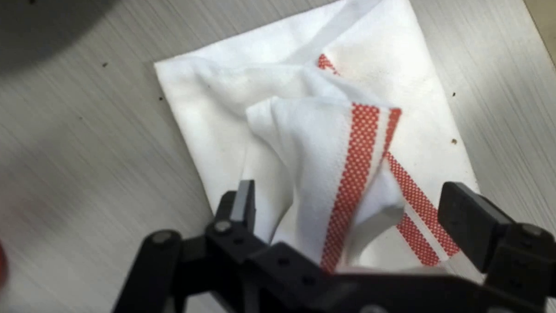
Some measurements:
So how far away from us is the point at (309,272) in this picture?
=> 3.5 inches
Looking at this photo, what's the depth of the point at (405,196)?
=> 7.5 inches
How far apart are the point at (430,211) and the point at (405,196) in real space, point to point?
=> 0.6 inches
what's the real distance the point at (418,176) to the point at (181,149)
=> 5.5 inches
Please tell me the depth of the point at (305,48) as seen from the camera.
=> 7.3 inches
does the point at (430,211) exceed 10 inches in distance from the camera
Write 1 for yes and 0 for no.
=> 0
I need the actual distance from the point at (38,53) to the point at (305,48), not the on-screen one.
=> 5.8 inches
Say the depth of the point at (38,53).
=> 7.5 inches
